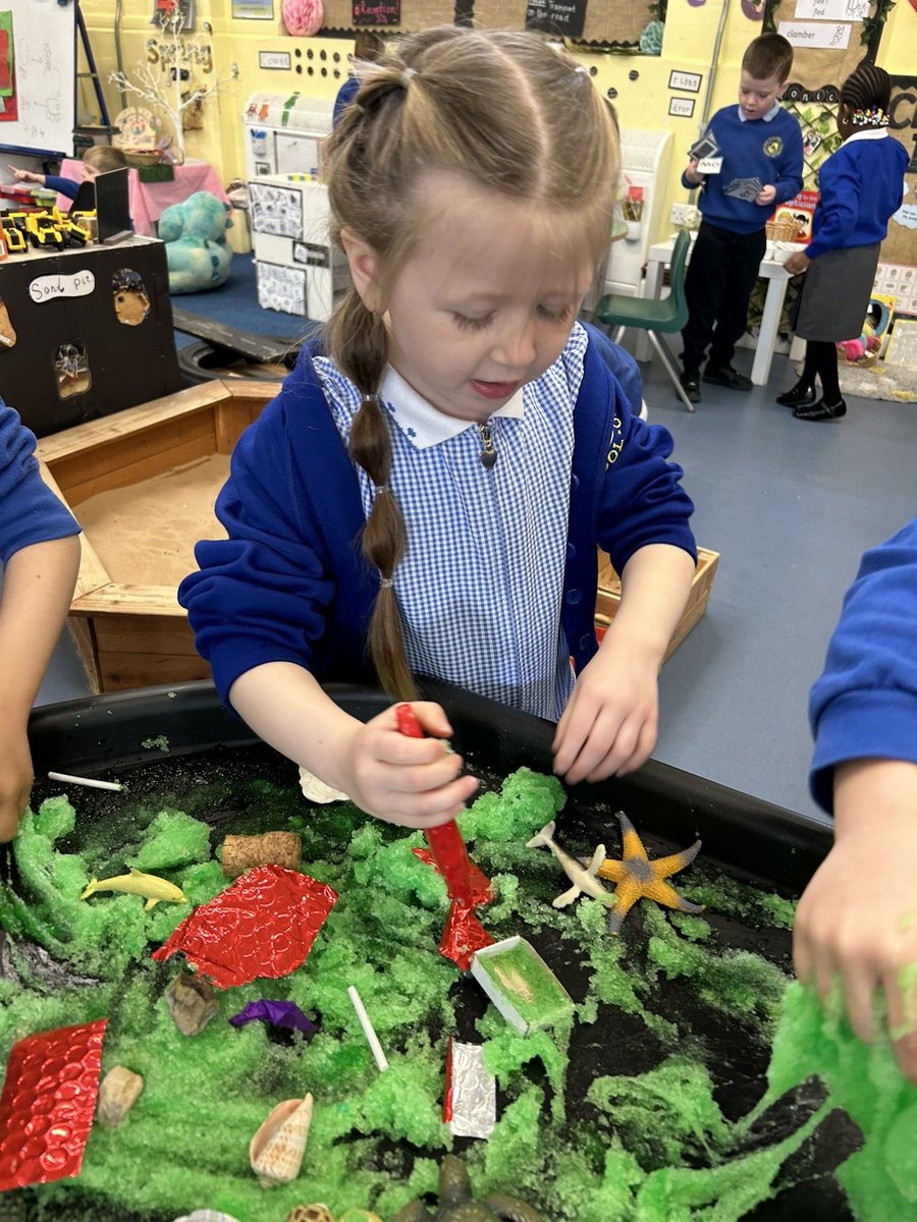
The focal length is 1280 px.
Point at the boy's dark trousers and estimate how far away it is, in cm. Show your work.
Location: (719, 293)
Edges: (698, 369), (733, 233)
Apparent span = sqrt((733 - 698)**2 + (369 - 233)**2) = 140 px
True span ~ 48.0 cm
Distance from the camera = focal length * true span / apparent span = 1280 * 48.0 / 140 = 438.9 cm
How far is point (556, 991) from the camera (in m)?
1.26
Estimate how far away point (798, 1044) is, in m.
1.10
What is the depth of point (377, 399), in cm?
147.4
